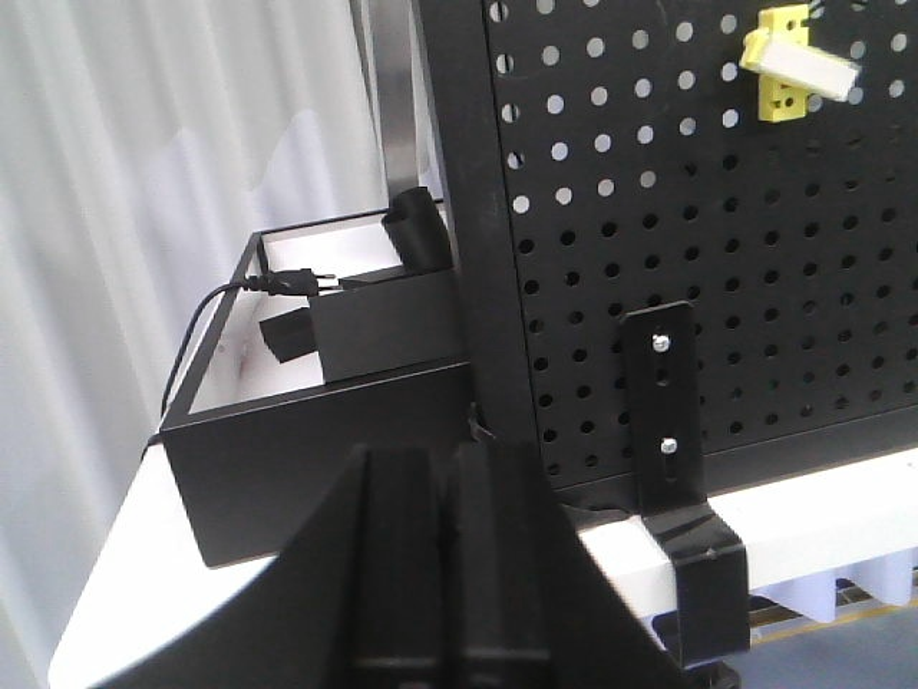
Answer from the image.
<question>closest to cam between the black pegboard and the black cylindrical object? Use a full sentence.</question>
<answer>Of the black pegboard and the black cylindrical object, the one in front from the camera's view is the black pegboard.</answer>
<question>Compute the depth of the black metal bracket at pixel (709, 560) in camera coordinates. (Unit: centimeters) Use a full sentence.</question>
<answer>The camera sees the black metal bracket at pixel (709, 560) at a depth of 27.4 cm.</answer>
